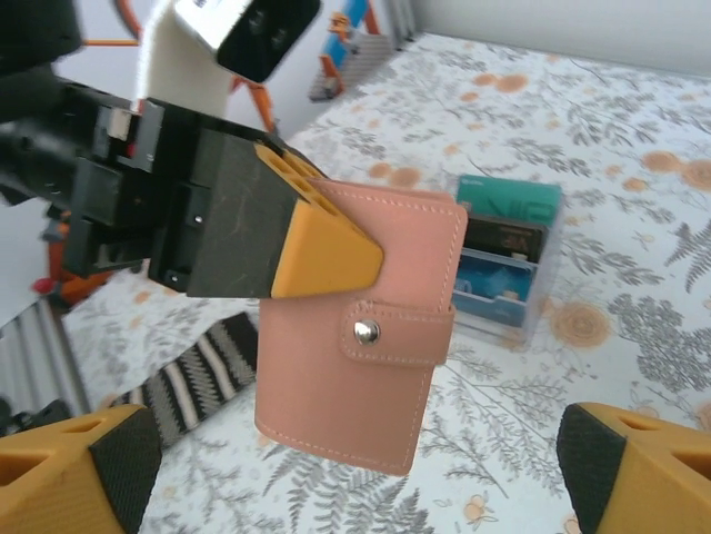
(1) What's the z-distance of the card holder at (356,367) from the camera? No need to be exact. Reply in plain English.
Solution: Looking through the camera, the card holder at (356,367) is about 17 cm away.
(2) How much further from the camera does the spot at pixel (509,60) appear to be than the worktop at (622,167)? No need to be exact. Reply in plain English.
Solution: In this image, the spot at pixel (509,60) is behind the worktop at (622,167) by roughly 17 cm.
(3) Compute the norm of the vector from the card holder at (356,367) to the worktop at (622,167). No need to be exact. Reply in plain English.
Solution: The distance from the card holder at (356,367) to the worktop at (622,167) is 40 cm.
